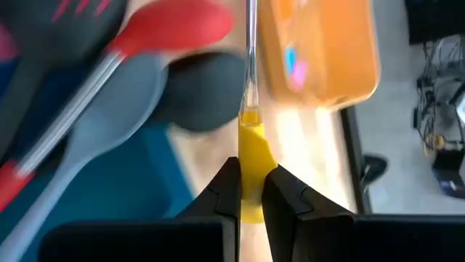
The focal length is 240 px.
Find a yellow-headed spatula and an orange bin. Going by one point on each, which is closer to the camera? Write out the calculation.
Yellow-headed spatula: at (257, 161), depth ≈ 9.2 cm
Orange bin: at (322, 28), depth ≈ 36.6 cm
Compare the depths: 9.2 < 36.6
Answer: yellow-headed spatula
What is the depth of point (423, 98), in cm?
233.1
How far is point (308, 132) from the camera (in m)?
0.372
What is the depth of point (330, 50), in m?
0.365
